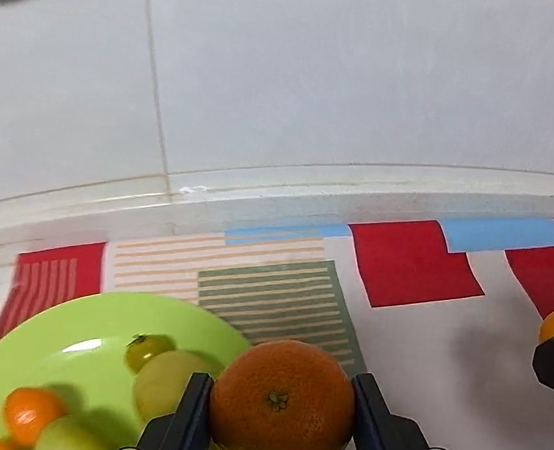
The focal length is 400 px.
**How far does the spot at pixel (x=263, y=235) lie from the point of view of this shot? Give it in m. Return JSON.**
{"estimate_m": 0.328}

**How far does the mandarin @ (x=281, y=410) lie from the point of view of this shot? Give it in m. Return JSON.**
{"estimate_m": 0.089}

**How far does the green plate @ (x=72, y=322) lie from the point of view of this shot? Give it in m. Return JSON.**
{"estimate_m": 0.245}

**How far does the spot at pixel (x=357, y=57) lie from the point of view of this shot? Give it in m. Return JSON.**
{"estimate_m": 0.278}

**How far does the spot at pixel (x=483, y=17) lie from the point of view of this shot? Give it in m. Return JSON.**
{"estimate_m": 0.260}

